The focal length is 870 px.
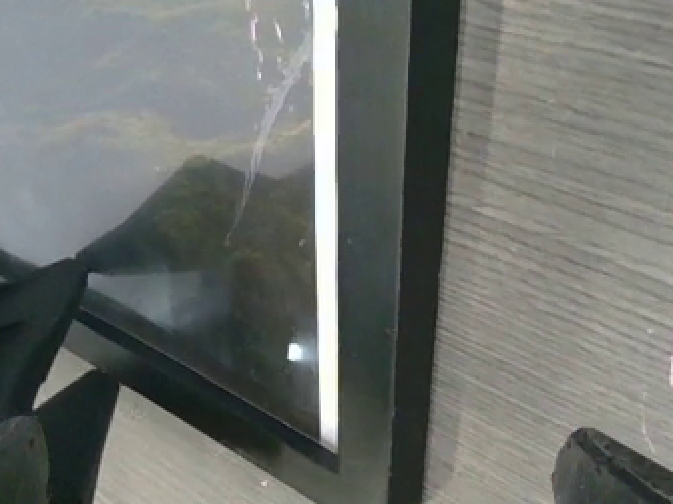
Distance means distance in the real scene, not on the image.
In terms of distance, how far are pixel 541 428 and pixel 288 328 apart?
0.275ft

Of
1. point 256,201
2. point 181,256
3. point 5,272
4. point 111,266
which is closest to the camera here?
point 256,201

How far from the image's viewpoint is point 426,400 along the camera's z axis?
25.6 cm

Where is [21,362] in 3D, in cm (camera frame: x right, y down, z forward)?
(-10.7, 3.8, 28.9)

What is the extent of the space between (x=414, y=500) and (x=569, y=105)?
0.466 ft

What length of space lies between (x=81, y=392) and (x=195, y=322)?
0.094 meters

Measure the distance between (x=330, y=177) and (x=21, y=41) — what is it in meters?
0.136

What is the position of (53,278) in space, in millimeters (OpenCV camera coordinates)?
(-107, 10, 325)

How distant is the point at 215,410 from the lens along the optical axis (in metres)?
0.307

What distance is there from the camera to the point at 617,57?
0.593 ft

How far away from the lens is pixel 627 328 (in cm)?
20.5

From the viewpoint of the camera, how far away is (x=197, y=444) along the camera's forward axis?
1.192 feet

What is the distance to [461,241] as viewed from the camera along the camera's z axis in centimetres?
22.6

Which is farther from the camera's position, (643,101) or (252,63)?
(252,63)

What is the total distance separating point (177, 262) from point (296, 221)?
65 mm

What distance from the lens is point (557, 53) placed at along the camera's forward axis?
18.9cm

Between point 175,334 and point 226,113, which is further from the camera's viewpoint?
point 175,334

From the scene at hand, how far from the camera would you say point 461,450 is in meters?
0.259

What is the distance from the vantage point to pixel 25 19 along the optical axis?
29.3cm

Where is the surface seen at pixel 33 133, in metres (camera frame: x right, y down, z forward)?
(-0.111, -0.043, 0.321)

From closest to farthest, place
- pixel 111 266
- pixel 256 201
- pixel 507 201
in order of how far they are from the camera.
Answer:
pixel 507 201
pixel 256 201
pixel 111 266

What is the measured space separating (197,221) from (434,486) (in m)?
0.114

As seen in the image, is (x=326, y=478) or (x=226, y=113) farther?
(x=326, y=478)
